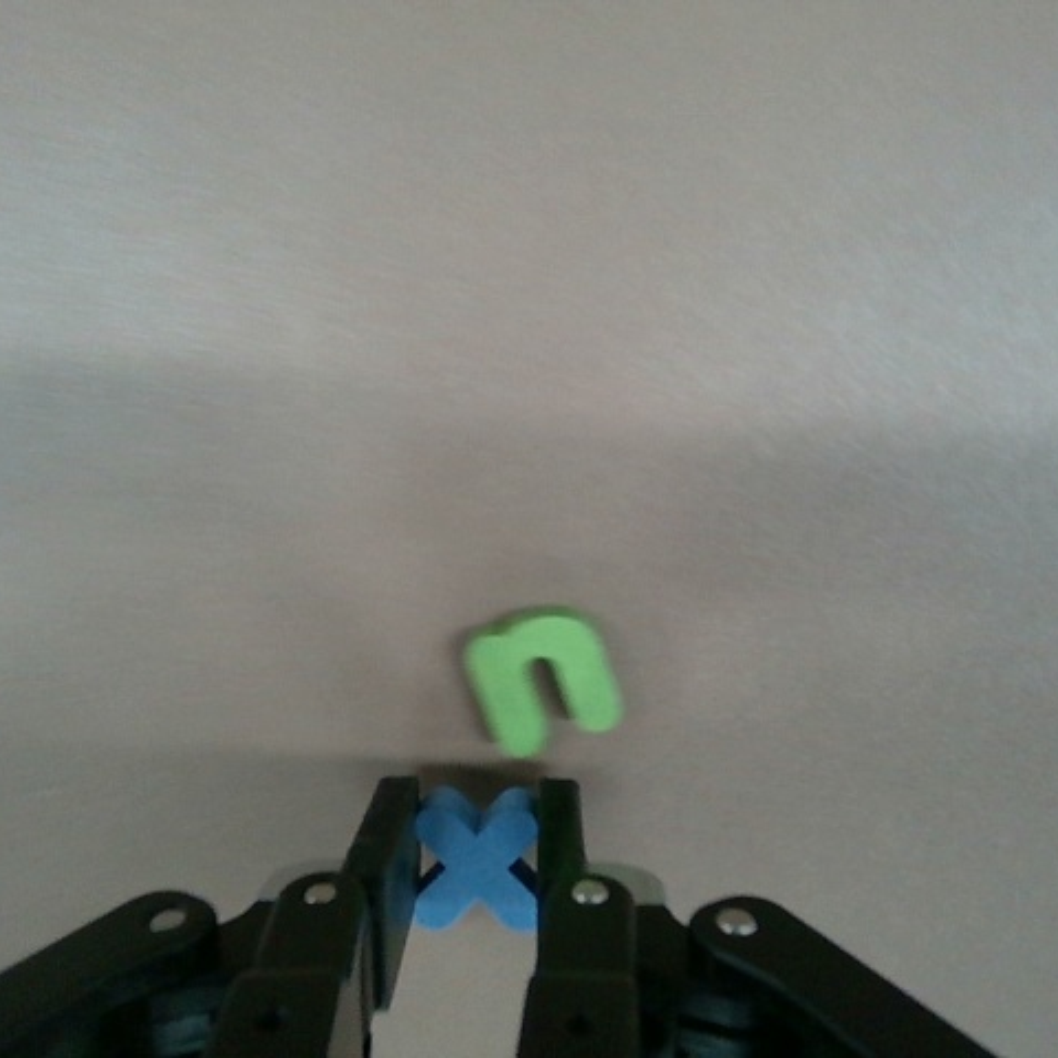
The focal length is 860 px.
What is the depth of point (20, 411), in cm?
15.2
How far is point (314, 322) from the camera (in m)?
0.150
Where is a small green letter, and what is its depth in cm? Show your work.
Location: (554, 638)
Endpoints: (478, 700), (605, 657)
Size in pixels = √((605 - 478)² + (700 - 657)²) = 134 px
Physical size ≈ 2.4 cm
Depth = focal length · physical size / size in pixels = 860 · 2.4 / 134 = 15.4 cm
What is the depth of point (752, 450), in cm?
15.5
